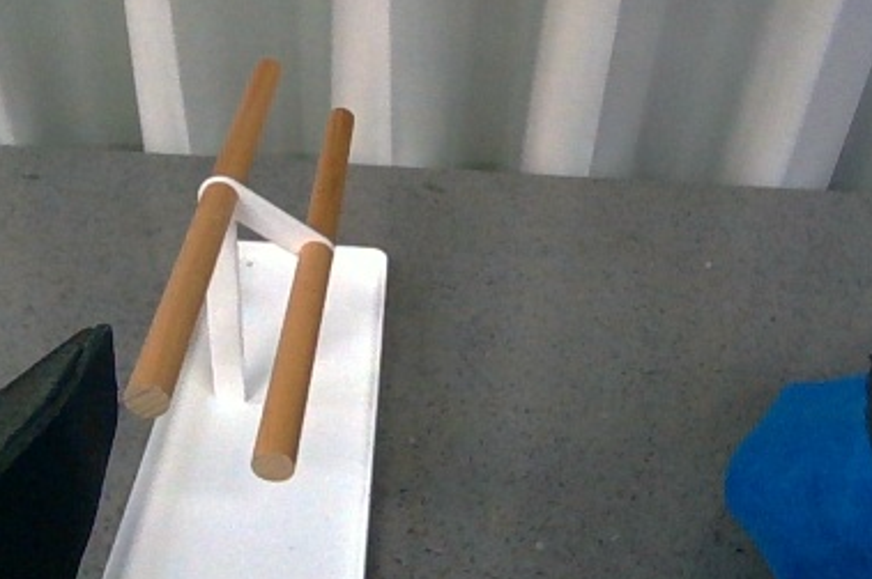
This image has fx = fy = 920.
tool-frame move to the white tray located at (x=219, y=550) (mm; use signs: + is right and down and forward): [-88, +275, +189]
